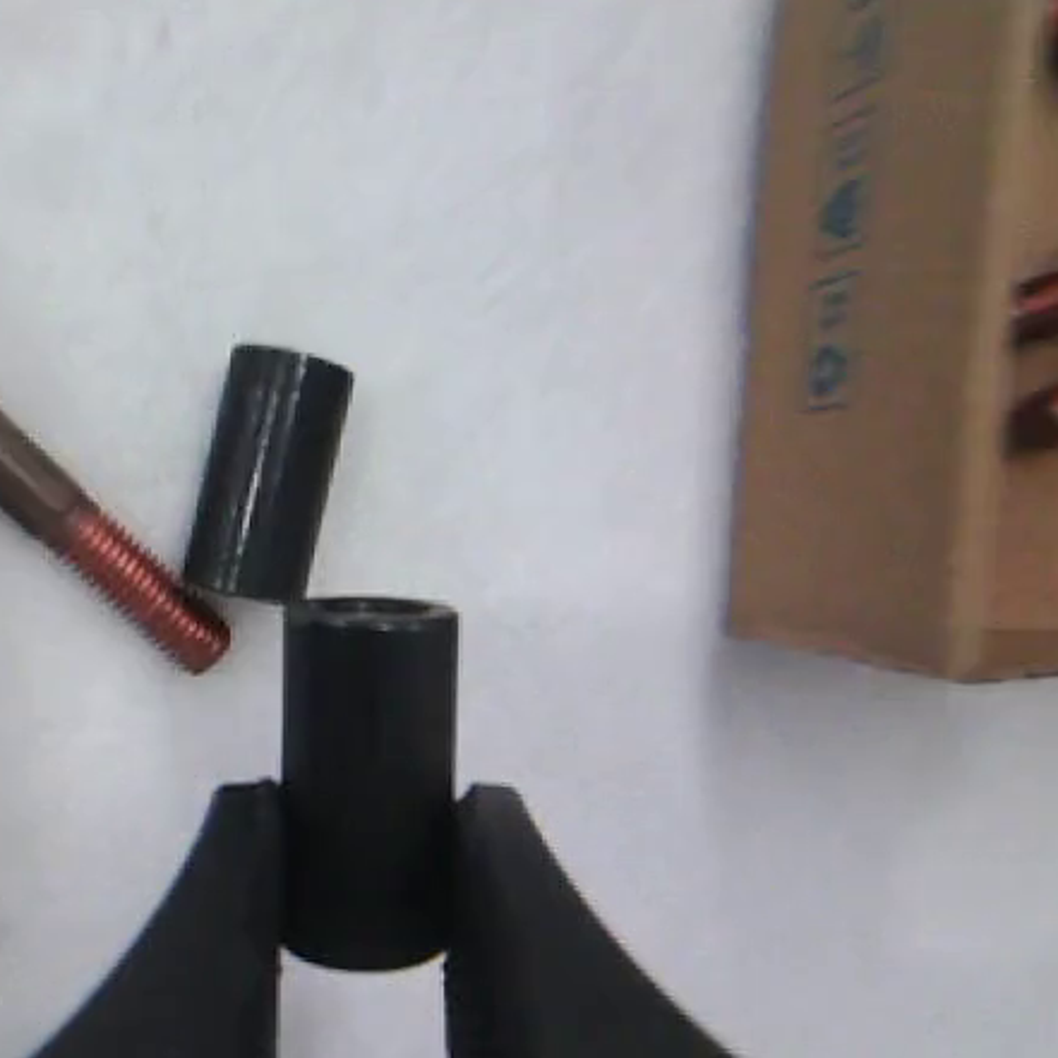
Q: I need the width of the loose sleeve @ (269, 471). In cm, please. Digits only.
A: 1.7
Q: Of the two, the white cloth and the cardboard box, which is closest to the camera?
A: cardboard box
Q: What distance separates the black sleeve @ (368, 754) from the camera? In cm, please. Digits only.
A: 10.7
